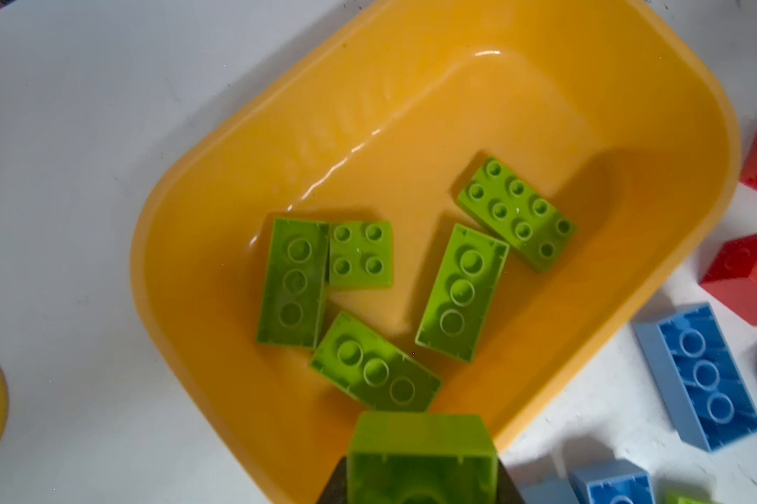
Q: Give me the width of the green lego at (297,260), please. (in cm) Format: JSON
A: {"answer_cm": 3.2}
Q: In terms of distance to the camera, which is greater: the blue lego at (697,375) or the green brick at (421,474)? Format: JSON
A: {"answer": "blue lego"}
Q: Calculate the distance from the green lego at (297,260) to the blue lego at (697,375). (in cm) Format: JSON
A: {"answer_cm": 21.9}
